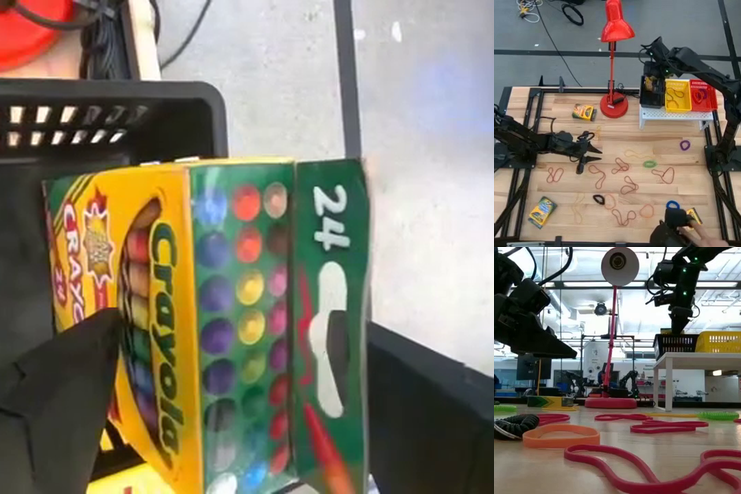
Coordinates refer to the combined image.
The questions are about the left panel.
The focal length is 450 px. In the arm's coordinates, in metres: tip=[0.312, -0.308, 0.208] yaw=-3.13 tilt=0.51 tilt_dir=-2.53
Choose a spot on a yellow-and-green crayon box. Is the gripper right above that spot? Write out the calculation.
Yellow-and-green crayon box: at (221, 323)
Where the gripper would land: (233, 324)
Gap right in the image ≈ -0.014 m
Gap up in the image ≈ 0.006 m
Image right, in the arm's axes = (cos(yaw), sin(yaw)) = (cos(-3.13), sin(-3.13)) = (-1.000, -0.012)
Image up, in the arm's axes = (-sin(yaw), cos(yaw)) = (0.012, -1.000)
Move = gap right · image right + gap up · image up = -0.014 · (-1.000, -0.012) + 0.006 · (0.012, -1.000) = (0.014, -0.006) m
New position = tip + move = (0.312, -0.308) + (0.014, -0.006) = (0.326, -0.314) m
Distance to move = √(0.014² + (-0.006)²) = 0.015 m
Lined up (within 0.02 m)? 0.015 < 0.02, so yes
